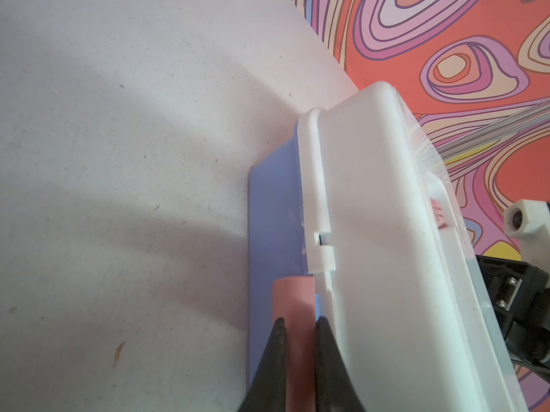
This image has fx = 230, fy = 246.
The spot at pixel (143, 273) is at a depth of 135 millimetres.
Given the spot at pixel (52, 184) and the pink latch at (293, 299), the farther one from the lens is the spot at pixel (52, 184).
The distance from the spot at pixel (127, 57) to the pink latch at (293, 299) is 180 millimetres.
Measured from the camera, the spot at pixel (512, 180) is 551 millimetres away.
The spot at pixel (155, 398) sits 123 millimetres from the camera.
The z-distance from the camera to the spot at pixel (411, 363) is 88 millimetres.
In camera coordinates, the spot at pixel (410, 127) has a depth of 129 millimetres.
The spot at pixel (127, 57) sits 162 millimetres from the camera.
